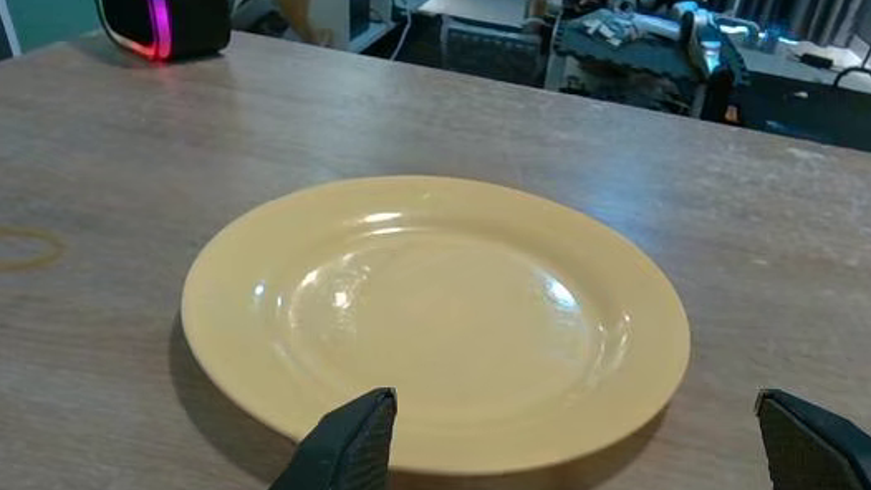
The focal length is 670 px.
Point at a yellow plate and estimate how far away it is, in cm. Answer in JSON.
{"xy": [527, 336], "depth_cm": 27.3}
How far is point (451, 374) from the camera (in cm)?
25.0
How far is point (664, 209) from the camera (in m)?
0.420
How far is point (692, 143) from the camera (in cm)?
52.3
